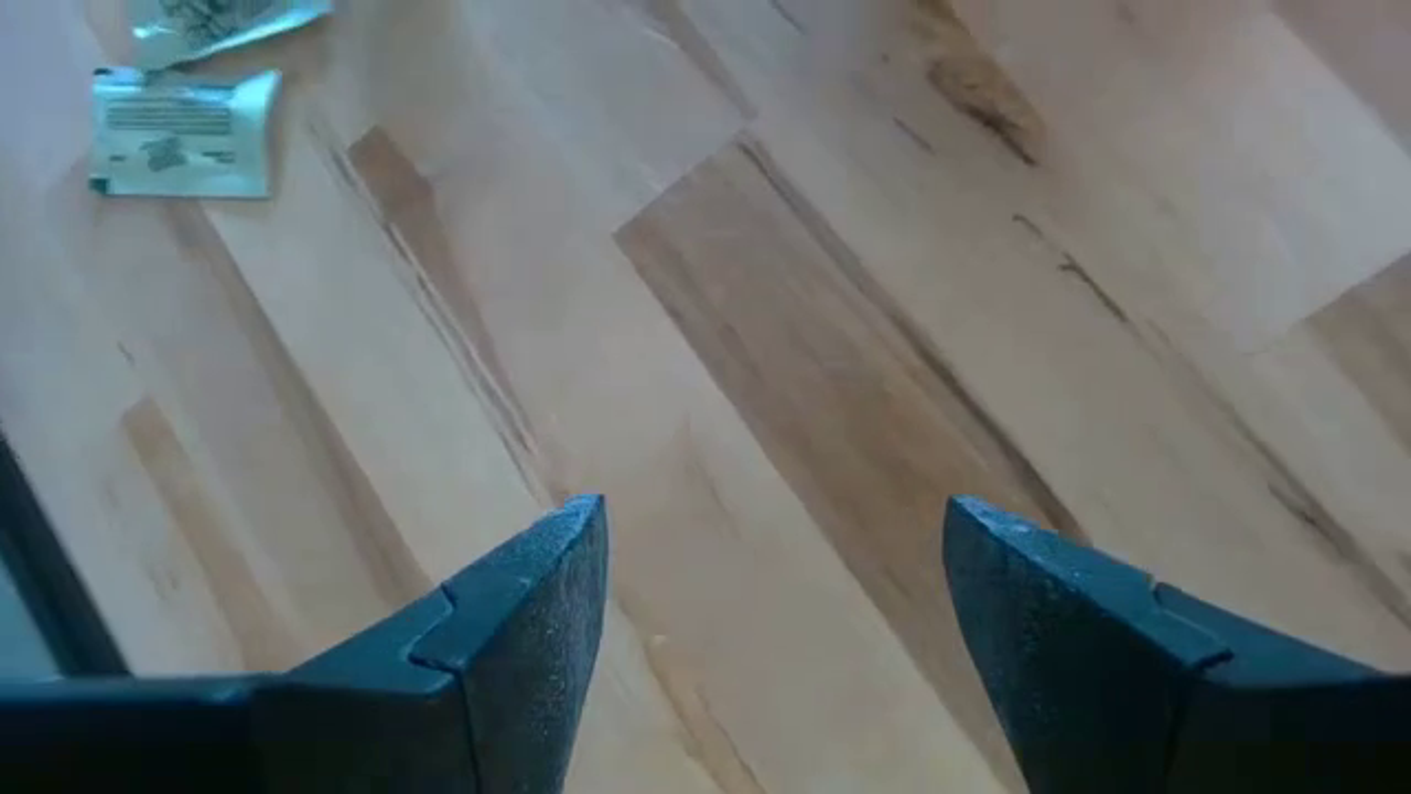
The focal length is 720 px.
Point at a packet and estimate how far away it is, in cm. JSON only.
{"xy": [179, 122], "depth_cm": 19.3}
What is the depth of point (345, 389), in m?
0.186
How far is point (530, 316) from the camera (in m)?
0.174
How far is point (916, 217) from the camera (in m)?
0.153
